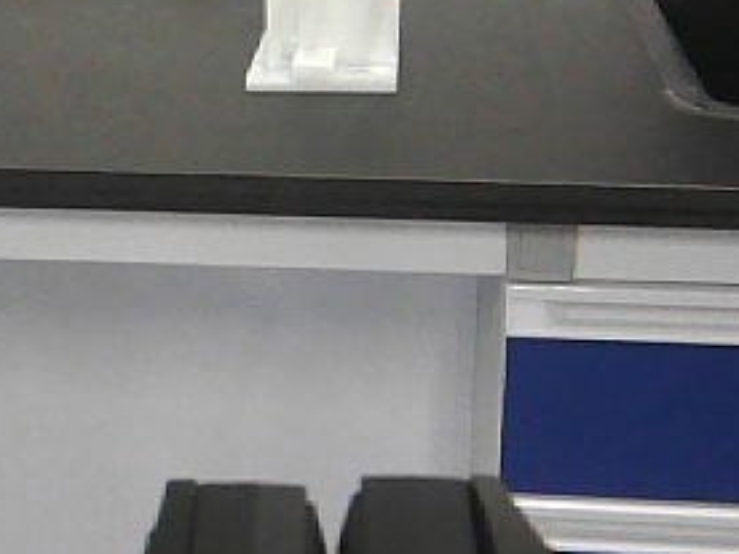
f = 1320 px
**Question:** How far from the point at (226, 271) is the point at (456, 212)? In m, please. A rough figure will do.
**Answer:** 0.45

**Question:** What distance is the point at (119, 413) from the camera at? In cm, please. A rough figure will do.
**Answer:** 120

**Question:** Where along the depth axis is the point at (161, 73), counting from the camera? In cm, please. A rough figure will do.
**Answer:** 89

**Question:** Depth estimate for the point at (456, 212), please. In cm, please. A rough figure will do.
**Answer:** 72

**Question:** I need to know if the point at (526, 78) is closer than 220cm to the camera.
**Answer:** Yes.

